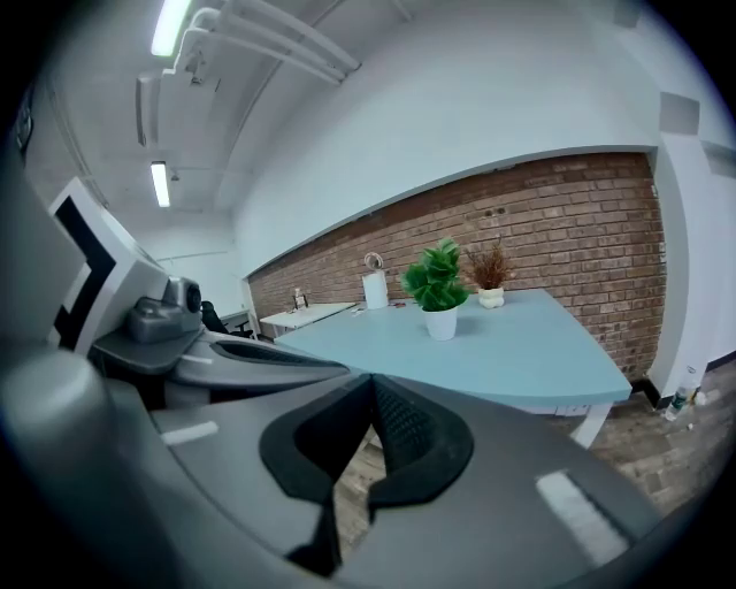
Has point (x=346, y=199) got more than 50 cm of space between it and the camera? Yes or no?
yes
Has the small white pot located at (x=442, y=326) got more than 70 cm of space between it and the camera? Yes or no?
no
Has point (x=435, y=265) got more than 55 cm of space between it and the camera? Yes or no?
no
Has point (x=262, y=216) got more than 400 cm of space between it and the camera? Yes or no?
no
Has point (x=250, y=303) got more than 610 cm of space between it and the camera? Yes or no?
no
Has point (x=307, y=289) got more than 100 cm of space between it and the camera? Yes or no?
yes
